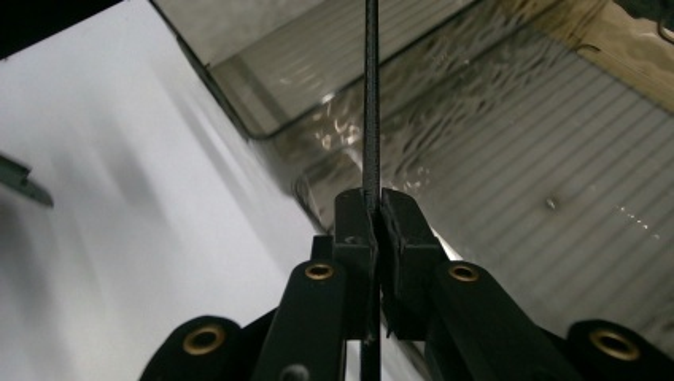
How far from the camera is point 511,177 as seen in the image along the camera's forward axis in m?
0.225

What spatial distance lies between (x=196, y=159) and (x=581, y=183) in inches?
10.44

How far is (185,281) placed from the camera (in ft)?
0.723

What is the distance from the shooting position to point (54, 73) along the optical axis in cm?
31.9

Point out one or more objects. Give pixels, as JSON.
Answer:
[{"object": "thin black rod", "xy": [369, 96]}]

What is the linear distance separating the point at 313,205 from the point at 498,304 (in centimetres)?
17.5

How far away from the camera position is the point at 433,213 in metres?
0.220

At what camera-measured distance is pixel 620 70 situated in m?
0.249

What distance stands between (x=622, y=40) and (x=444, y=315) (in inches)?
11.31

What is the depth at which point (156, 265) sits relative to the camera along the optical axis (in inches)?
8.96

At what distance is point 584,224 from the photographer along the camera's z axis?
207 millimetres

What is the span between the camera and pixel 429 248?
0.073 m

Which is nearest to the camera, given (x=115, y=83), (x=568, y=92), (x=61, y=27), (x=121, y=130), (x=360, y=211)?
(x=360, y=211)

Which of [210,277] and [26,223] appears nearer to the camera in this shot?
[210,277]

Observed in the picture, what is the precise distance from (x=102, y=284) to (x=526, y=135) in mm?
303

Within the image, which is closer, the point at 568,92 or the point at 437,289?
the point at 437,289

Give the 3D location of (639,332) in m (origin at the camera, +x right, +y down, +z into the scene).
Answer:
(0.160, 0.075, 0.181)

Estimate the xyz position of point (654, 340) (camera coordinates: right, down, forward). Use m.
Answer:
(0.165, 0.078, 0.179)
